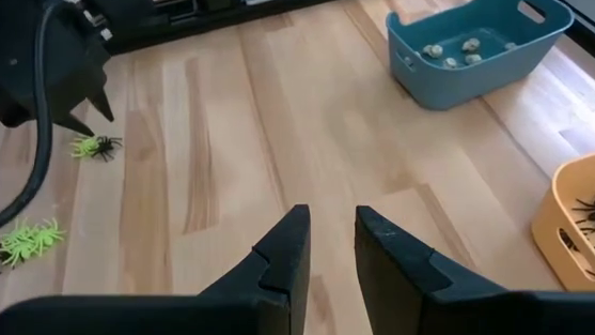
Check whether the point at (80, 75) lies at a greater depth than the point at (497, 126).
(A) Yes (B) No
(B)
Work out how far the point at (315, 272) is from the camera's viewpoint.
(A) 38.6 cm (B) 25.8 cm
(B)
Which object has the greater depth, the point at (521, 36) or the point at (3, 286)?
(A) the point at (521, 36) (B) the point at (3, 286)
(A)
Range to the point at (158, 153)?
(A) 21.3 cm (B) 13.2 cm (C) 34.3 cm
(C)
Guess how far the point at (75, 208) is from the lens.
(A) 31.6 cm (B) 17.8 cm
(A)
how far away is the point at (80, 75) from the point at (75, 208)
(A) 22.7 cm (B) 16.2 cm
(B)
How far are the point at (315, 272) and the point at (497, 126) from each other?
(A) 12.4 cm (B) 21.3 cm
(B)
